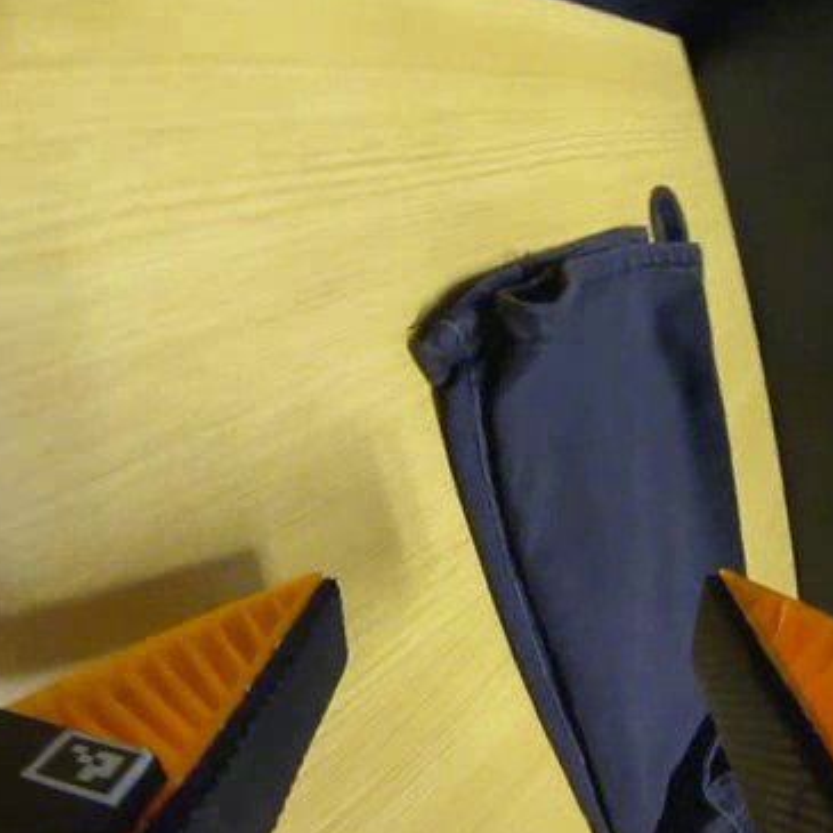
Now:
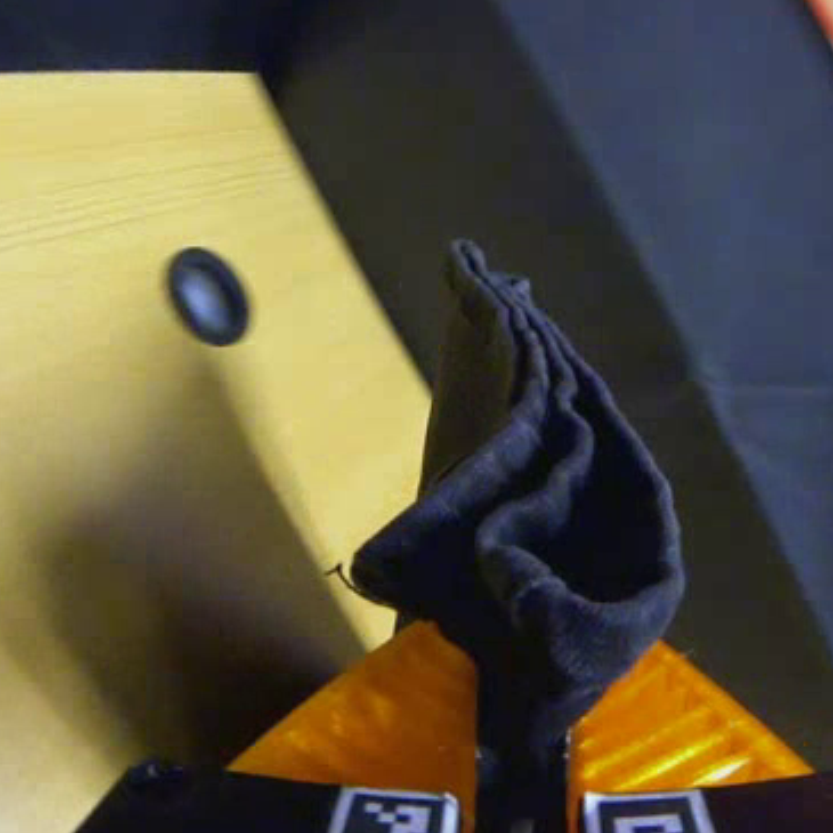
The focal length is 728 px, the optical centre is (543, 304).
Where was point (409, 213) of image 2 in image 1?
[804, 201]
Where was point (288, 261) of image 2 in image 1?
[691, 216]
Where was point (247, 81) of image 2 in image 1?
[677, 45]
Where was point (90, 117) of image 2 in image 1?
[578, 55]
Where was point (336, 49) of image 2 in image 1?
[774, 45]
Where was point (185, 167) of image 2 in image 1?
[635, 117]
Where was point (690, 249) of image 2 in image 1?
out of view
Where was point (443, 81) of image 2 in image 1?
out of view
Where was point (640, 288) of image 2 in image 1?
out of view
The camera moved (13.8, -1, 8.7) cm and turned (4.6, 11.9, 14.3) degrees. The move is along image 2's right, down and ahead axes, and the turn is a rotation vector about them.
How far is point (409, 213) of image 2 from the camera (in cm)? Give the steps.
In image 1: (804, 201)
Lens distortion: too large to triangulate
Depth ≈ 42.6 cm
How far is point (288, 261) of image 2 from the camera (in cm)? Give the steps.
In image 1: (691, 216)
Lens distortion: too large to triangulate
Depth ≈ 42.2 cm
